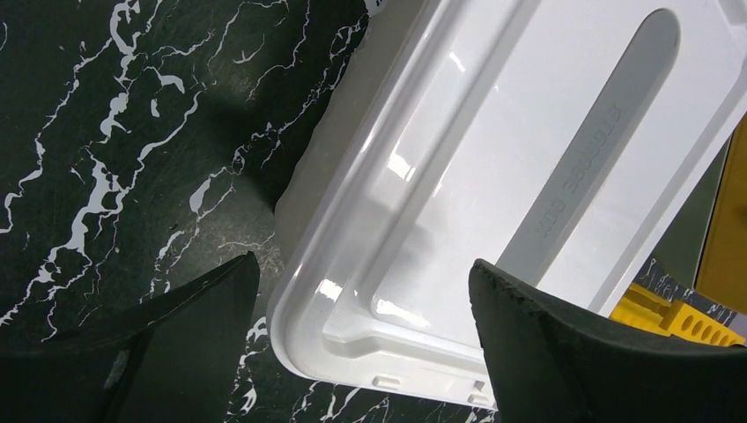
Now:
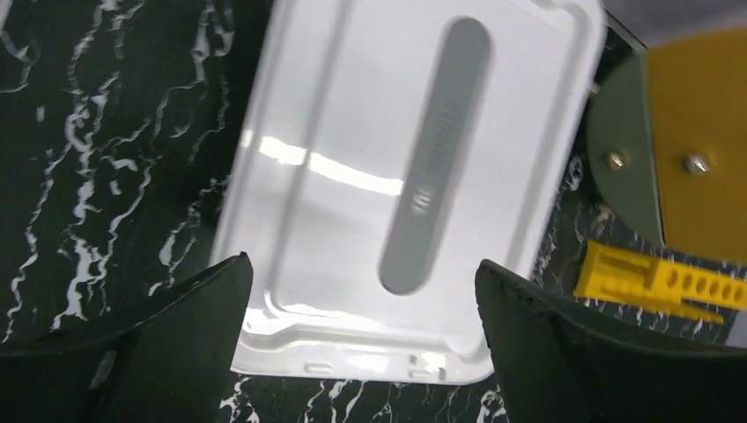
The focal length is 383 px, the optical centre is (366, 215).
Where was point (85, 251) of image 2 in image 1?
[103, 177]
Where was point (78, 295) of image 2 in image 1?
[85, 228]
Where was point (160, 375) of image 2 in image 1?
on the gripper
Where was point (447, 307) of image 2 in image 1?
hidden
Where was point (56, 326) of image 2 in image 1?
[52, 259]
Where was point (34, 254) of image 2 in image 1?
[40, 168]
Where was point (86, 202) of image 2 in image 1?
[116, 117]
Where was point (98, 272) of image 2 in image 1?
[114, 205]
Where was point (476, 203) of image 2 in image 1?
[594, 229]
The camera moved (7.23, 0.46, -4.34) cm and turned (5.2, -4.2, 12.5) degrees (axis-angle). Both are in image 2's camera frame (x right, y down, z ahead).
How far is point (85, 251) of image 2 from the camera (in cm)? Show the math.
In image 1: (103, 177)
Lens distortion: small
Corrected for the turn = (103, 177) rotated by (-5.2, 4.2, -12.5) degrees = (144, 265)
Disparity in x = 144 - 85 = 59 px
Pixels from centre = 144 - 366 = -222 px
Depth = (focal length * move right - pixels from centre * move ahead) / disparity = (383 * 7.23 - (-222) * (-4.34)) / 59 = (2769.09 - 963.48) / 59 = 1805.61 / 59 = 30.6 cm
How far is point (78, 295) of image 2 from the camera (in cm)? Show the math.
In image 1: (85, 228)
Lens distortion: small
Corrected for the turn = (85, 228) rotated by (-5.2, 4.2, -12.5) degrees = (135, 317)
Disparity in x = 135 - 78 = 57 px
Pixels from centre = 135 - 366 = -231 px
Depth = (focal length * move right - pixels from centre * move ahead) / disparity = (383 * 7.23 - (-231) * (-4.34)) / 57 = (2769.09 - 1002.54) / 57 = 1766.55 / 57 = 31.0 cm
